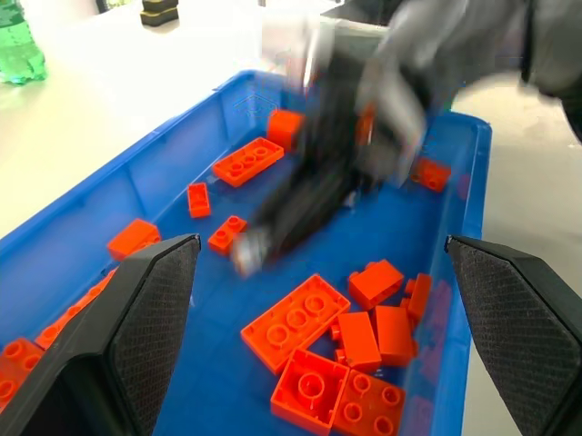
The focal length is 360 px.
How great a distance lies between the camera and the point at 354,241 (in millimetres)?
256

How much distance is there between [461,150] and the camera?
291 millimetres

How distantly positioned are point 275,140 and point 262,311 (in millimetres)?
174

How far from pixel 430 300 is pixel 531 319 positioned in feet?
0.478

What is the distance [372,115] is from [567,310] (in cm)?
12.8

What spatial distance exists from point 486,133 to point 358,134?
153 mm

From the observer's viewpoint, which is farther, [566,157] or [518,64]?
[566,157]

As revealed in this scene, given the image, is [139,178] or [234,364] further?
[139,178]

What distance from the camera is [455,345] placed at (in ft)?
0.478

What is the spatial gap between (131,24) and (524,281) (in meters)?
0.762

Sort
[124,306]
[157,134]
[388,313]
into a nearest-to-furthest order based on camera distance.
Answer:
[124,306], [388,313], [157,134]

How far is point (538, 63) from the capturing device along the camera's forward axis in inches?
7.84

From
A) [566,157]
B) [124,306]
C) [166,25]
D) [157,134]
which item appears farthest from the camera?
[166,25]

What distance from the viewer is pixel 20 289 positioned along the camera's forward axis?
0.615 ft

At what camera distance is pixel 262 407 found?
177mm

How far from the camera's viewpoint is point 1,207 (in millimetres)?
278

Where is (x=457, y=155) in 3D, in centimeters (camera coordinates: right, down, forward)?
(14.0, -5.6, 29.4)

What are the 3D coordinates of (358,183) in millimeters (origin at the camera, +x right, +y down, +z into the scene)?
(38, -22, 196)

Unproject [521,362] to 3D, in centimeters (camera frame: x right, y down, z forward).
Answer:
(4.6, 2.8, 7.0)

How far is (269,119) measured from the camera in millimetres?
329

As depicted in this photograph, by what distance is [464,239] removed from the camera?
9.9 cm
